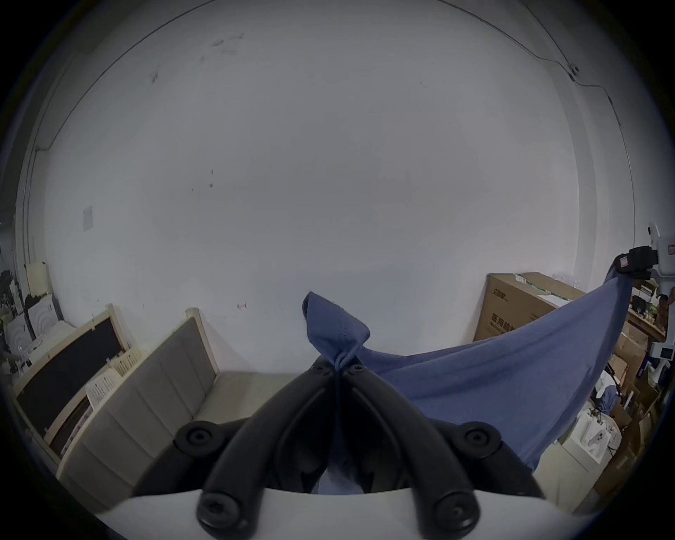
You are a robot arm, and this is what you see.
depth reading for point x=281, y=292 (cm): 86
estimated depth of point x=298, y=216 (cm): 77
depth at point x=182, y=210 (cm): 72
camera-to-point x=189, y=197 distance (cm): 71
